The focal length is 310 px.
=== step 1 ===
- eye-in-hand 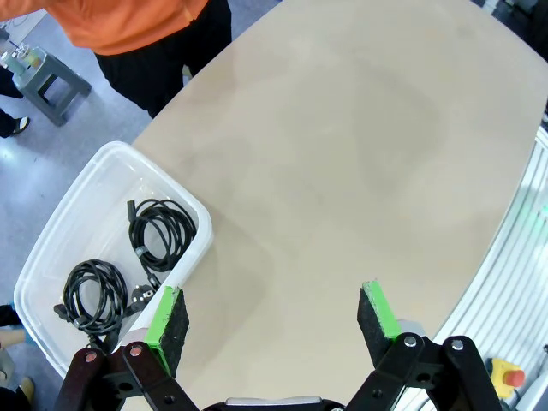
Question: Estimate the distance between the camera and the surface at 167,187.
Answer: Roughly 39.0 cm.

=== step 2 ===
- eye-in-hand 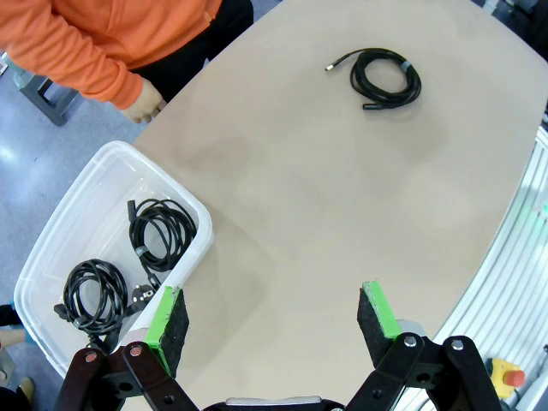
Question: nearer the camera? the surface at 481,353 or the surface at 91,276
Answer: The surface at 91,276.

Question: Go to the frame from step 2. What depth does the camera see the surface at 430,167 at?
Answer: Roughly 46.5 cm.

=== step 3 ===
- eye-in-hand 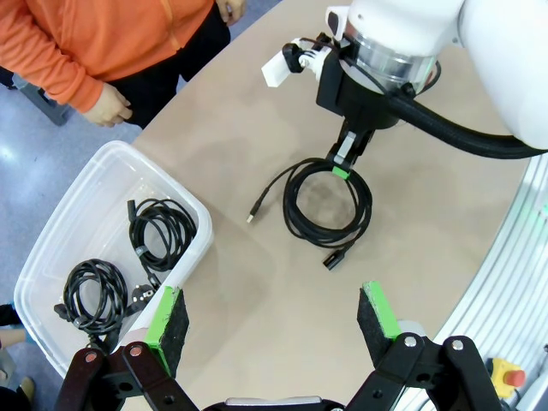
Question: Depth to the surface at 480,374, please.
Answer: Roughly 7.2 cm.

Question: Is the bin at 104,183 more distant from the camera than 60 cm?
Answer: No.

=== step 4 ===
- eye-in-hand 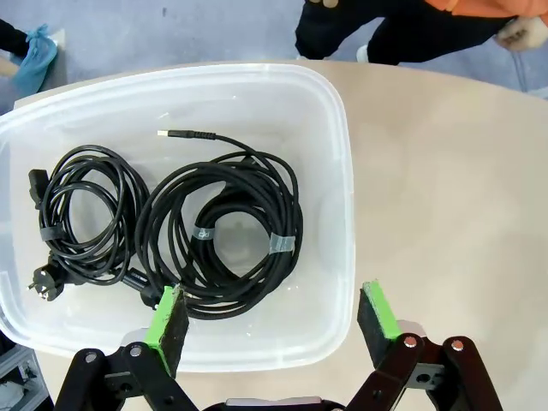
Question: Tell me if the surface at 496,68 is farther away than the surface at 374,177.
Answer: Yes.

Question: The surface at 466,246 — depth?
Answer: Roughly 31.9 cm.

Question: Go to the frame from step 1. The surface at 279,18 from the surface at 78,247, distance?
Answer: Roughly 57.4 cm.

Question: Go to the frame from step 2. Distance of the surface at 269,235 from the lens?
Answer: Roughly 46.5 cm.

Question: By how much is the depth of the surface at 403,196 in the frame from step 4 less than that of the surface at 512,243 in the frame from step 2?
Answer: 24.7 cm.

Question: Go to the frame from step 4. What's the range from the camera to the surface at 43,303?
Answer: Roughly 31.8 cm.

